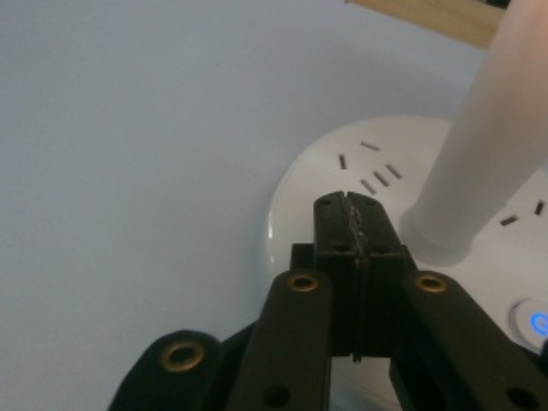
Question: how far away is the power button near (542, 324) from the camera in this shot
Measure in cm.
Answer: 10.2 centimeters

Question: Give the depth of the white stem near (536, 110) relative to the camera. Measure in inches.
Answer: 2.5 inches

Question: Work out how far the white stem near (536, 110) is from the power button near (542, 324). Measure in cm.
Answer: 7.2 centimeters

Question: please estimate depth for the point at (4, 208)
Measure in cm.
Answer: 16.8 centimeters

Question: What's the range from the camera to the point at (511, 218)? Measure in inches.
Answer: 4.8 inches

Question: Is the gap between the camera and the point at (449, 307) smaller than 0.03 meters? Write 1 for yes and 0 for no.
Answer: 0

